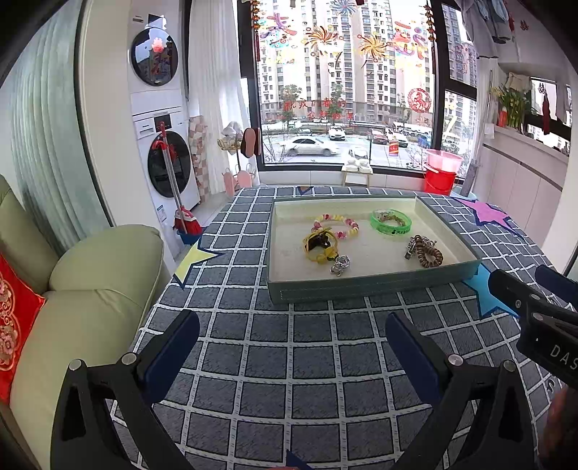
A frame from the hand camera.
- Please tell me the depth of the surface at (123, 312) as seen from the camera.
1. 9 in
2. 21 in
3. 14 in
4. 32 in
- 3
- Which is the closer of the two, the black clip at (321, 242) or the green tray at (361, 287)?
1. the green tray
2. the black clip
- 1
- Checking: how far is the red bucket at (438, 178) from my camera right now?
1. 18 in
2. 115 in
3. 33 in
4. 62 in
- 4
- Is the surface at (306, 264) nearer than 8 in to the camera or not?
1. No
2. Yes
- 1
- What's the distance to the surface at (439, 107) from the camera position?
1. 56 in
2. 33 in
- 1
- Estimate depth: the surface at (191, 303).
1. 5 in
2. 2 in
3. 10 in
4. 3 in
- 3
